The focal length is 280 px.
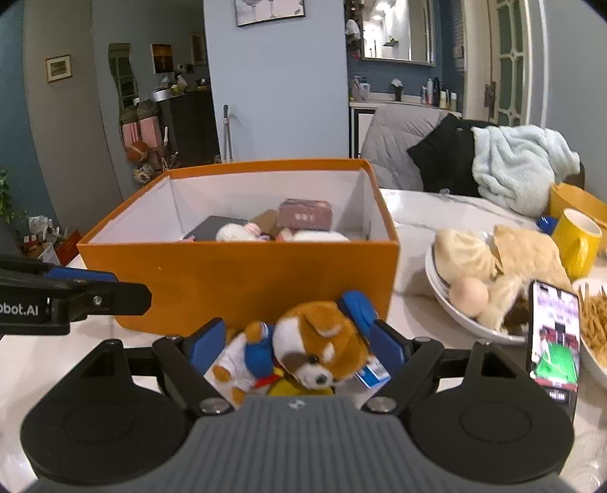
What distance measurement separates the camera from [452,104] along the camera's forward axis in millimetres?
1614

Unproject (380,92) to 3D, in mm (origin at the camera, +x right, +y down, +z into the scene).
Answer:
(641, -1325, 1964)

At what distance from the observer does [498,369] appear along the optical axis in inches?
2.74

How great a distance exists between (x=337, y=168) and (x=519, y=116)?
141.3 centimetres

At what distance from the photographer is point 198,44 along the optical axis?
2987mm

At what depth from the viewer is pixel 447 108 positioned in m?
1.665

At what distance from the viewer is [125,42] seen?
1.791 metres

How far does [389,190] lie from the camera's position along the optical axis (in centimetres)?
56.0

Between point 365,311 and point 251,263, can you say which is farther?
point 251,263

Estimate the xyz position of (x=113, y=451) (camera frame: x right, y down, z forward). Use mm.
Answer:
(-35, 37, 35)

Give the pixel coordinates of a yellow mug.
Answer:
[578,242]

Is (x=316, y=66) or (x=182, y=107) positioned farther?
(x=182, y=107)

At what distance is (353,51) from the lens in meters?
1.720

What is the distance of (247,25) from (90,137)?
62.31 inches

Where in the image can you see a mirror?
[398,30]

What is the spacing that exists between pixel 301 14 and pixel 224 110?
2.672 feet

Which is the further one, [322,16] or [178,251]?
[322,16]

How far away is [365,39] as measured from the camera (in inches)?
68.31

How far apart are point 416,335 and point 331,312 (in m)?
0.135
